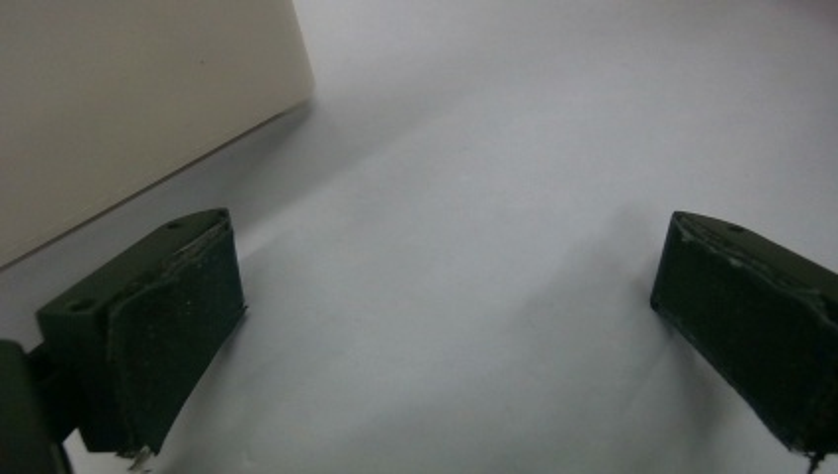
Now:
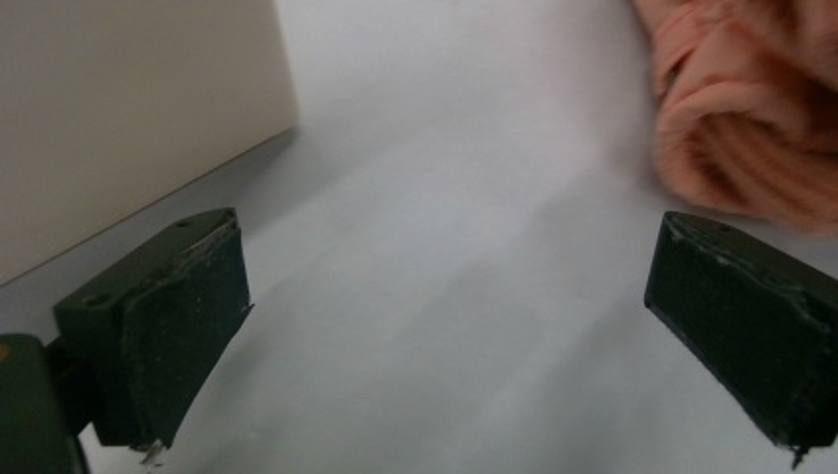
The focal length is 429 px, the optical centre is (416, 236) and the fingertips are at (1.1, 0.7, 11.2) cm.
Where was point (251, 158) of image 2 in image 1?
[261, 136]
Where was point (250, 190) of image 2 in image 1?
[258, 172]
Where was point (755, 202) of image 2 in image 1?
out of view
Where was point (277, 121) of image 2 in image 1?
[289, 93]
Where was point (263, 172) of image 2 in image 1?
[274, 152]
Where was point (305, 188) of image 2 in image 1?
[321, 170]
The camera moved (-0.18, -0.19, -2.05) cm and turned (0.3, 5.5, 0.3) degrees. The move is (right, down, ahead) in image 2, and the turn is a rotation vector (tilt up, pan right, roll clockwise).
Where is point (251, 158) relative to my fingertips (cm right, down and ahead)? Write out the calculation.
Same point in image 1: (261, 136)
Lens distortion: small
With the camera's turn undone = (261, 136) rotated by (-0.3, -5.5, -0.3) degrees = (212, 135)
Parallax in x = 212 - 251 = -39 px
Pixels from centre = 212 - 416 = -204 px
Depth = (focal length * move right - pixels from centre * move ahead) / parallax = (429 * (-0.18) - (-204) * (-2.05)) / (-39) = (-77.22 - 418.2) / (-39) = -495.42 / (-39) = 12.7 cm
Right of the camera = (x - centre x) * depth / focal length = (251 - 416) * 12.7 / 429 = -4.9 cm
Down from the camera = (y - centre y) * depth / focal length = (158 - 236) * 12.7 / 429 = -2.3 cm
Offset = (right, down, depth) - fingertips = (-4.9, -2.3, 12.7) - (1.1, 0.7, 11.2) = (-6.0, -3.0, 1.5) cm
Would the fingertips close on that exact spot? no
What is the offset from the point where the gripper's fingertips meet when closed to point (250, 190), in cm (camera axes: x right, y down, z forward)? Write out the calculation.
Same point in image 1: (258, 172)
Lens distortion: small
With the camera's turn undone = (258, 172) rotated by (-0.3, -5.5, -0.3) degrees = (209, 173)
Parallax in x = 209 - 250 = -41 px
Pixels from centre = 209 - 416 = -207 px
Depth = (focal length * move right - pixels from centre * move ahead) / parallax = (429 * (-0.18) - (-207) * (-2.05)) / (-41) = (-77.22 - 424.35) / (-41) = -501.57 / (-41) = 12.2 cm
Right of the camera = (x - centre x) * depth / focal length = (250 - 416) * 12.2 / 429 = -4.7 cm
Down from the camera = (y - centre y) * depth / focal length = (190 - 236) * 12.2 / 429 = -1.3 cm
Offset = (right, down, depth) - fingertips = (-4.7, -1.3, 12.2) - (1.1, 0.7, 11.2) = (-5.8, -2.0, 1.0) cm
Would the fingertips close on that exact spot? no
